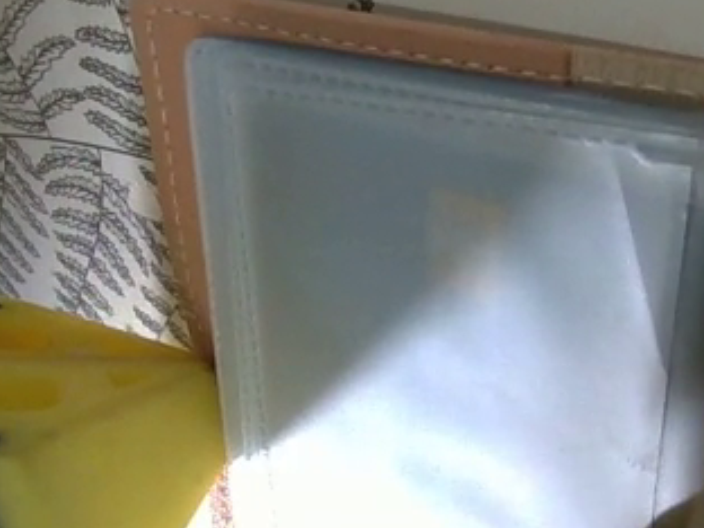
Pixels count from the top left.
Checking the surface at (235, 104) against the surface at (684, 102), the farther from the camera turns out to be the surface at (235, 104).
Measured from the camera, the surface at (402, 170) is 91 millimeters away.
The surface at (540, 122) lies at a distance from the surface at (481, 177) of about 9 millimeters.
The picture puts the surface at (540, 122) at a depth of 79 millimeters.
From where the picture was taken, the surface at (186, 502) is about 129 millimeters away.
